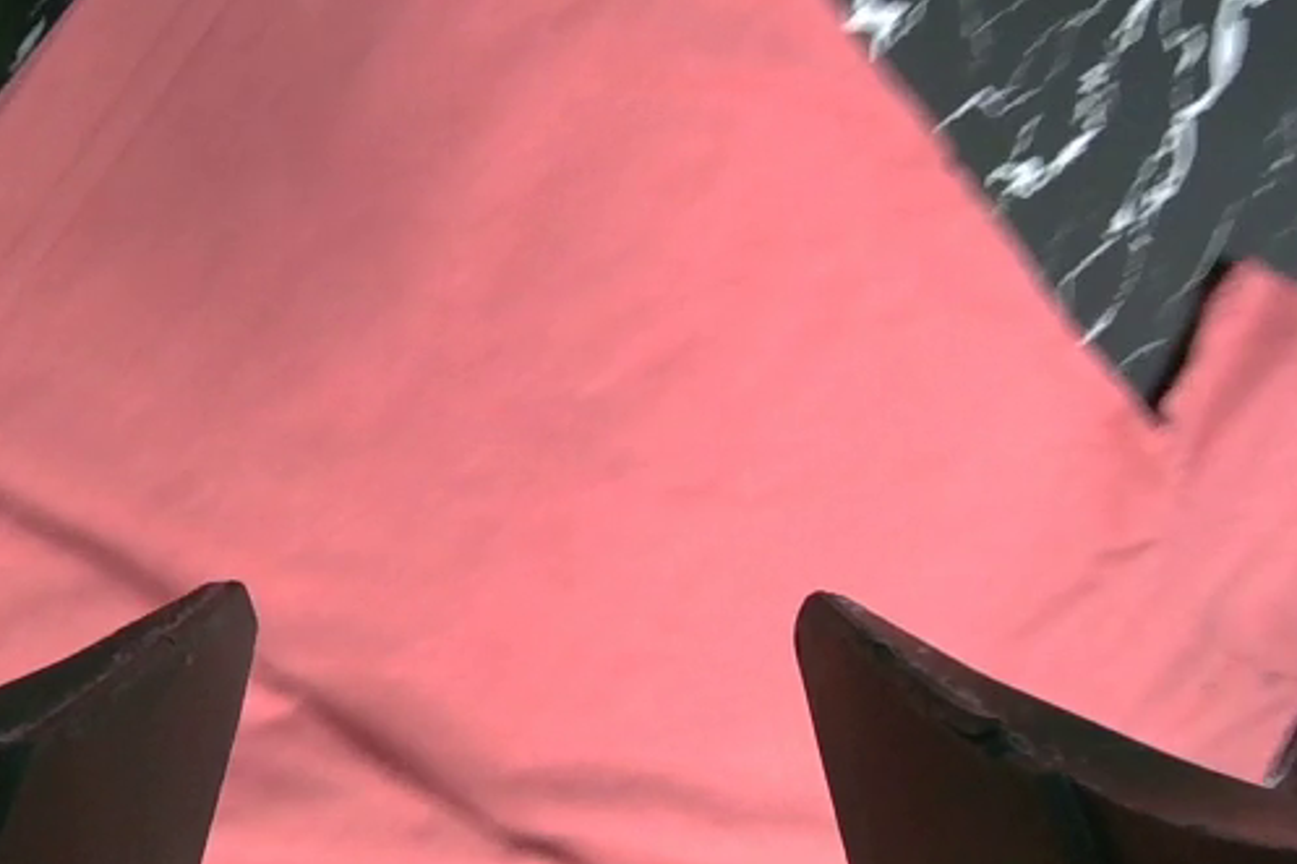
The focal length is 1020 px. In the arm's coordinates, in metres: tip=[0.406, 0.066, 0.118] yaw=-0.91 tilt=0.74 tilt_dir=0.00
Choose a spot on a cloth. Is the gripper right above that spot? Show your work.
Cloth: pixel (455, 259)
Spot straight below the gripper: (308, 440)
Error right in the picture ≈ 0.038 m
Error up in the picture ≈ 0.040 m
Picture right, in the arm's axes = (cos(yaw), sin(yaw)) = (cos(-0.91), sin(-0.91)) = (0.614, -0.790)
Picture up, in the arm's axes = (-sin(yaw), cos(yaw)) = (0.790, 0.614)
Move = error right × picture right + error up × picture up = 0.038 × (0.614, -0.790) + 0.040 × (0.790, 0.614) = (0.055, -0.005) m
Goal = tip + move = (0.406, 0.066) + (0.055, -0.005) = (0.461, 0.061) m
Length of the move = √(0.055² + (-0.005)²) = 0.055 m
Lined up (within 0.02 m)? 0.055 ≥ 0.02, so no
